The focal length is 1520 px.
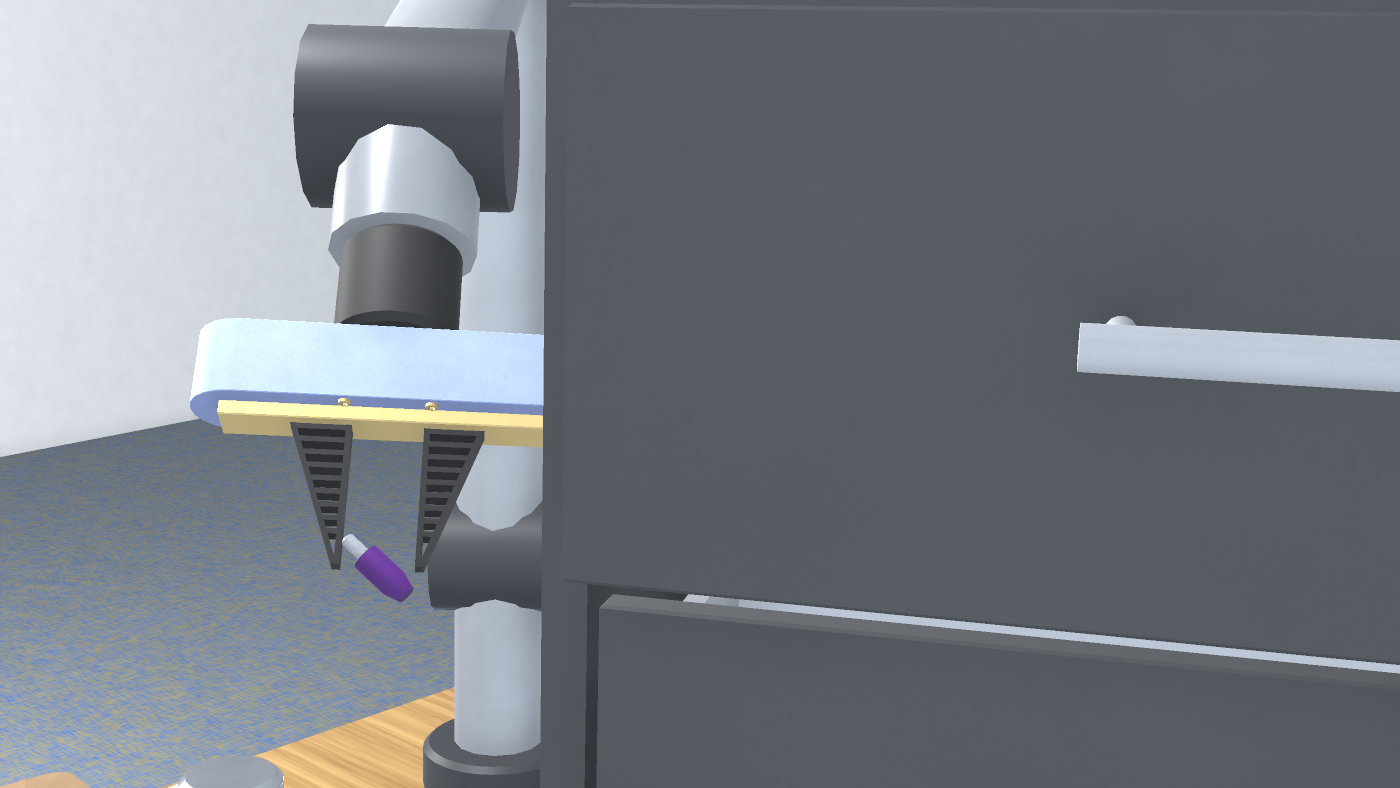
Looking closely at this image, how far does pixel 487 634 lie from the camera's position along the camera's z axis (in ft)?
3.429

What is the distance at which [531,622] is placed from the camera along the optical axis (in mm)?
1056

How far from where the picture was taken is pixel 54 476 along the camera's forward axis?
4435 mm

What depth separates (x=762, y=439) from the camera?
38.9cm

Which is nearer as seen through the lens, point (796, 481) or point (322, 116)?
point (796, 481)

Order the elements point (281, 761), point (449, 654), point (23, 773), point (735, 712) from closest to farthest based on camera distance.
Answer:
1. point (735, 712)
2. point (281, 761)
3. point (23, 773)
4. point (449, 654)

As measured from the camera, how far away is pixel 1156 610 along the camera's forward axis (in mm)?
373

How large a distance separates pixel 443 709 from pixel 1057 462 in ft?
3.075

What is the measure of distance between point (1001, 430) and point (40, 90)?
4.825m

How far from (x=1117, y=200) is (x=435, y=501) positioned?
0.329 meters

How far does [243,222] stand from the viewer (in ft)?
17.595

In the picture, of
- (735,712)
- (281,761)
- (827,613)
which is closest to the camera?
(735,712)

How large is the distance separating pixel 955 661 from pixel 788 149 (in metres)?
0.152

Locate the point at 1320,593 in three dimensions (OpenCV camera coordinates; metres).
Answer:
(0.148, 0.048, 0.363)

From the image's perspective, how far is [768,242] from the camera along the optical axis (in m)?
0.380

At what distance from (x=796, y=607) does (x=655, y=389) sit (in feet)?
0.746

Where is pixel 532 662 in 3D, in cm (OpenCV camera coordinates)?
(-11.7, 18.8, 106.2)

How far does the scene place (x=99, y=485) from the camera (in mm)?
4346

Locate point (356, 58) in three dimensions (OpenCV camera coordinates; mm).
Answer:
(-146, -142, 645)

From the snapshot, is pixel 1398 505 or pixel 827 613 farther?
pixel 827 613

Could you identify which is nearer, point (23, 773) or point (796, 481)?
point (796, 481)

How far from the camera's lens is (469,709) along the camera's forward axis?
106.0 centimetres

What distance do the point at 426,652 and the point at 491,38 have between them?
2564mm
